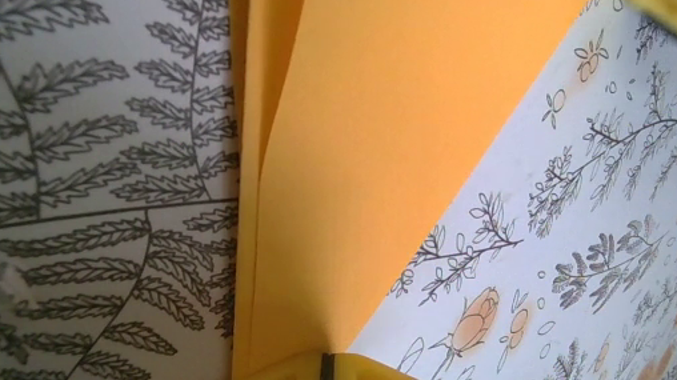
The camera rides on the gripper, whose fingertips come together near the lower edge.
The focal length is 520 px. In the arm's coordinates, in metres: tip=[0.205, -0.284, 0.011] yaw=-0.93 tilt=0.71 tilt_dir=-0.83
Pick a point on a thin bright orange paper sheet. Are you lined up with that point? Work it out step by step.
Thin bright orange paper sheet: pixel (397, 47)
Where the gripper would land if lowered straight down: (318, 373)
Error right in the picture: about 0.016 m
Error up in the picture: about 0.057 m
Picture right, in the arm's axes = (cos(yaw), sin(yaw)) = (cos(-0.93), sin(-0.93)) = (0.598, -0.802)
Picture up, in the arm's axes = (-sin(yaw), cos(yaw)) = (0.802, 0.598)
Move = error right * picture right + error up * picture up = 0.016 * (0.598, -0.802) + 0.057 * (0.802, 0.598) = (0.055, 0.021) m
New position = tip + move = (0.205, -0.284) + (0.055, 0.021) = (0.260, -0.263) m
Length of the move = sqrt(0.055^2 + 0.021^2) = 0.059 m
Lined up (within 0.02 m)? 0.059 >= 0.02, so no
